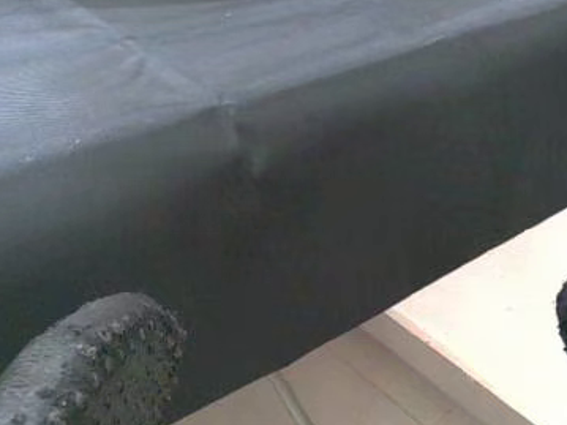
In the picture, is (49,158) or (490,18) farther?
(490,18)

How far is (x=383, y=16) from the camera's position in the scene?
0.306 m

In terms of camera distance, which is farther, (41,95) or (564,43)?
(564,43)

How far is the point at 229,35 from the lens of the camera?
282 mm

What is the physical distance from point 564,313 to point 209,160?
146 millimetres

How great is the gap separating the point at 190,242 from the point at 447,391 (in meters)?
0.859

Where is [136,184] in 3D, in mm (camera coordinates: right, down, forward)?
(-47, -9, 210)

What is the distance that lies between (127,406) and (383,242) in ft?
0.684

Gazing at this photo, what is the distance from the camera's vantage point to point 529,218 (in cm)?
33.7

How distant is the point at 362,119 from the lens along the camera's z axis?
254 mm

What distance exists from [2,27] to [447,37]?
0.628ft

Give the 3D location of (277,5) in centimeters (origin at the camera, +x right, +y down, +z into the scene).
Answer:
(-0.3, -9.8, 31.3)

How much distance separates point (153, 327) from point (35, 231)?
11.9 centimetres

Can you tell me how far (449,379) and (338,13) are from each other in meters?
0.794

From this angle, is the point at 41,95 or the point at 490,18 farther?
the point at 490,18

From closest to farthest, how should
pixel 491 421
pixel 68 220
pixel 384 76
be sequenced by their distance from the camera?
pixel 68 220 < pixel 384 76 < pixel 491 421

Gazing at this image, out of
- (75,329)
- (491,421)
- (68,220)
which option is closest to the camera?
(75,329)

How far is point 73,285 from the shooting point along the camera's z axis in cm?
20.4

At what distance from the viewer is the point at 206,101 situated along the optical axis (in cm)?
23.1

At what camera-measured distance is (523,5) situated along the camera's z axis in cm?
32.3

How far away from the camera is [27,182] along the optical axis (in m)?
0.198

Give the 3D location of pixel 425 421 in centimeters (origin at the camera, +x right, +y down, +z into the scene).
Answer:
(21.3, 31.4, 93.8)

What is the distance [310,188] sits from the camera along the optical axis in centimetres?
24.7
